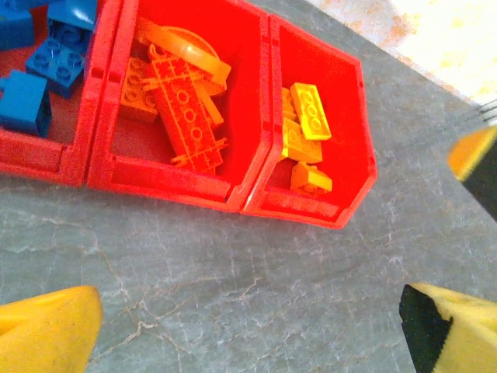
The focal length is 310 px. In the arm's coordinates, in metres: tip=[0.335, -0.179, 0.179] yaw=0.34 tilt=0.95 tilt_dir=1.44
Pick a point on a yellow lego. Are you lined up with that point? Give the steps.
Yellow lego: pixel (309, 109)
Spot straight below the gripper: (132, 301)
Gap right in the picture ≈ 0.153 m
Gap up in the picture ≈ 0.195 m
Picture right, in the arm's axes = (cos(yaw), sin(yaw)) = (cos(0.34), sin(0.34)) = (0.943, 0.333)
Picture up, in the arm's axes = (-sin(yaw), cos(yaw)) = (-0.333, 0.943)
Move = gap right × picture right + gap up × picture up = 0.153 × (0.943, 0.333) + 0.195 × (-0.333, 0.943) = (0.079, 0.235) m
New position = tip + move = (0.335, -0.179) + (0.079, 0.235) = (0.414, 0.056) m
Length of the move = √(0.079² + 0.235²) = 0.248 m
Lined up (within 0.02 m)? 0.248 ≥ 0.02, so no
